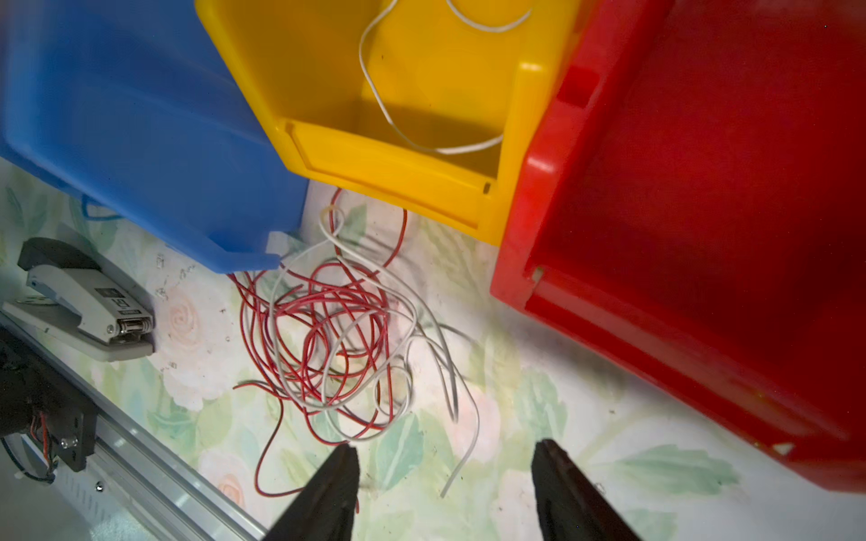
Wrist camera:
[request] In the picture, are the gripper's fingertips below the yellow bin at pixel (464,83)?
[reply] Yes.
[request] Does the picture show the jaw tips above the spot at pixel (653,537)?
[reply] Yes.
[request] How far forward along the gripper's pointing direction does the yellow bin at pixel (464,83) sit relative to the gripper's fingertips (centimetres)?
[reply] 11.1 cm.
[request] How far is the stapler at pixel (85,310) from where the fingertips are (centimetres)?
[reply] 30.9 cm.
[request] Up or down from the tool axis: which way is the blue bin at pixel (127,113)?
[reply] Up.
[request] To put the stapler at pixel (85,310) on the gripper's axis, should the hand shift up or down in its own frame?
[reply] Down.
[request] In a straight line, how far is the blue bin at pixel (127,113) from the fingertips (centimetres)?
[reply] 14.0 cm.
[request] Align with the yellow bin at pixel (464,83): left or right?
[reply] Right.
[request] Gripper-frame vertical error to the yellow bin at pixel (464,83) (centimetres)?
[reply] 10.2 cm up.
